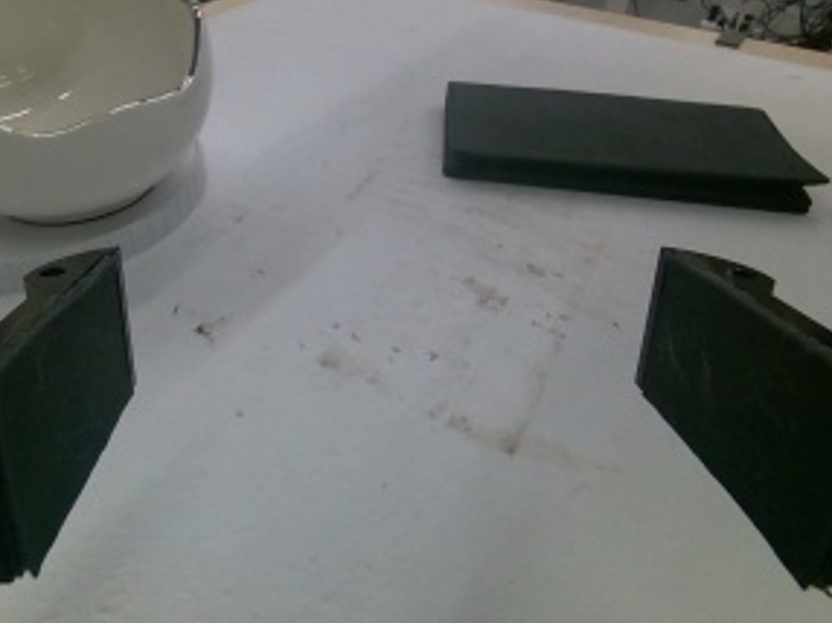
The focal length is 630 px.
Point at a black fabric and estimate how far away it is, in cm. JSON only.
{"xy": [676, 149], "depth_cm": 33.5}
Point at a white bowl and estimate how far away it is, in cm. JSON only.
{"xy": [27, 48], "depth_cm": 29.3}
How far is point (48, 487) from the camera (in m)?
0.073
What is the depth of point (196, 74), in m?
0.252
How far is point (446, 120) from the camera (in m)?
0.363
